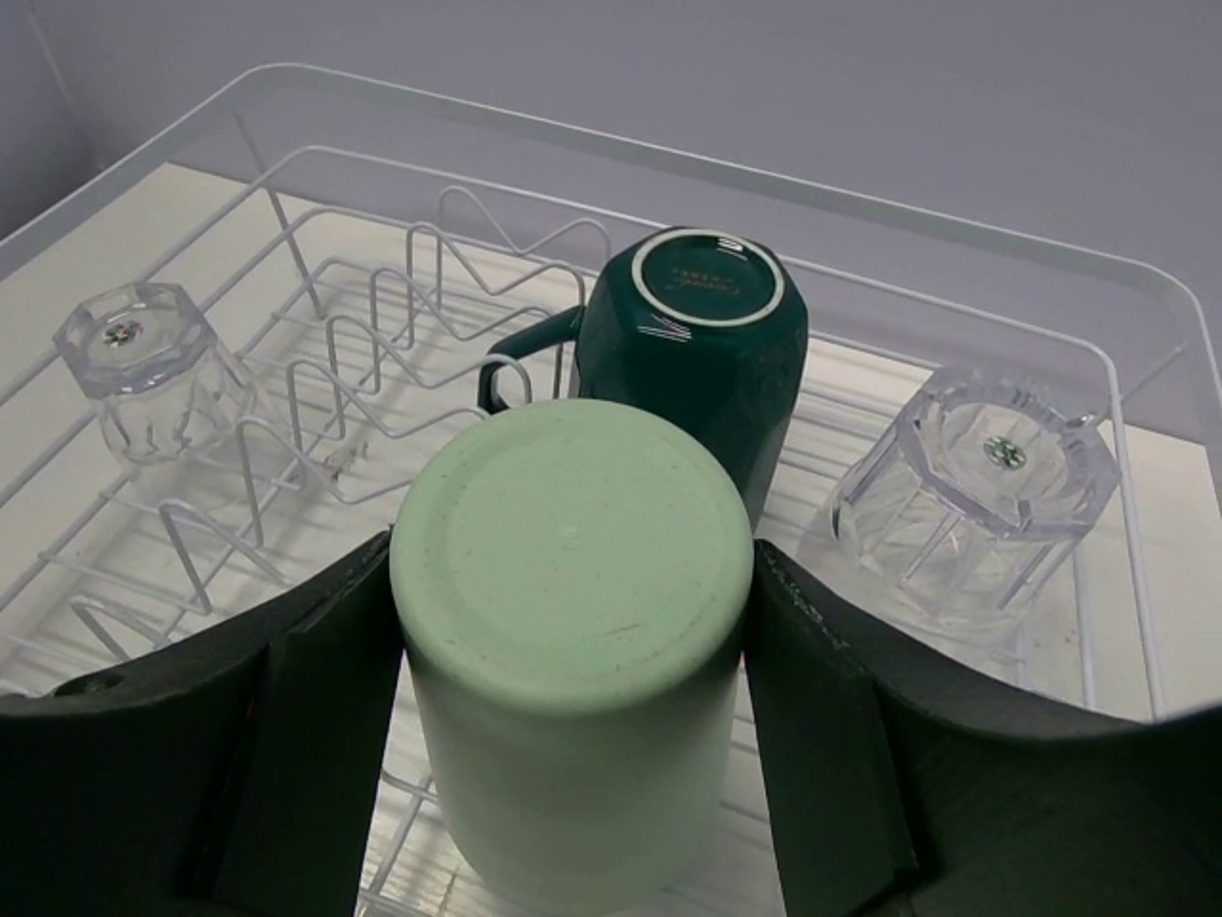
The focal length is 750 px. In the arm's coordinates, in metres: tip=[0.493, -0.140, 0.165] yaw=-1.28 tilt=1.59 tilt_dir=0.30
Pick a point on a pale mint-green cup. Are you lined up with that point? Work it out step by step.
Pale mint-green cup: at (569, 545)
Going straight down, the gripper lands at: (578, 552)
Gap right in the image: about -0.003 m
Gap up in the image: about -0.016 m
Image right, in the arm's axes = (cos(yaw), sin(yaw)) = (cos(-1.28), sin(-1.28)) = (0.287, -0.958)
Image up, in the arm's axes = (-sin(yaw), cos(yaw)) = (0.958, 0.287)
Move = gap right * image right + gap up * image up = -0.003 * (0.287, -0.958) + (-0.016) * (0.958, 0.287) = (-0.016, -0.002) m
New position = tip + move = (0.493, -0.140) + (-0.016, -0.002) = (0.477, -0.142) m
Length of the move = sqrt((-0.016)^2 + (-0.002)^2) = 0.016 m
Lined up (within 0.02 m)? 0.016 < 0.02, so yes
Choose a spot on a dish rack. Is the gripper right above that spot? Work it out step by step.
Dish rack: at (434, 268)
Going straight down, the gripper lands at: (578, 552)
Gap right in the image: about -0.086 m
Gap up in the image: about 0.284 m
Image right, in the arm's axes = (cos(yaw), sin(yaw)) = (cos(-1.28), sin(-1.28)) = (0.287, -0.958)
Image up, in the arm's axes = (-sin(yaw), cos(yaw)) = (0.958, 0.287)
Move = gap right * image right + gap up * image up = -0.086 * (0.287, -0.958) + 0.284 * (0.958, 0.287) = (0.247, 0.164) m
New position = tip + move = (0.493, -0.140) + (0.247, 0.164) = (0.740, 0.024) m
Length of the move = sqrt(0.247^2 + 0.164^2) = 0.296 m
Lined up (within 0.02 m)? 0.296 >= 0.02, so no
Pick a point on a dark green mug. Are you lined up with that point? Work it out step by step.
Dark green mug: at (690, 333)
Going straight down, the gripper lands at: (578, 552)
Gap right in the image: about 0.029 m
Gap up in the image: about 0.082 m
Image right, in the arm's axes = (cos(yaw), sin(yaw)) = (cos(-1.28), sin(-1.28)) = (0.287, -0.958)
Image up, in the arm's axes = (-sin(yaw), cos(yaw)) = (0.958, 0.287)
Move = gap right * image right + gap up * image up = 0.029 * (0.287, -0.958) + 0.082 * (0.958, 0.287) = (0.087, -0.004) m
New position = tip + move = (0.493, -0.140) + (0.087, -0.004) = (0.580, -0.144) m
Length of the move = sqrt(0.087^2 + (-0.004)^2) = 0.087 m
Lined up (within 0.02 m)? 0.087 >= 0.02, so no
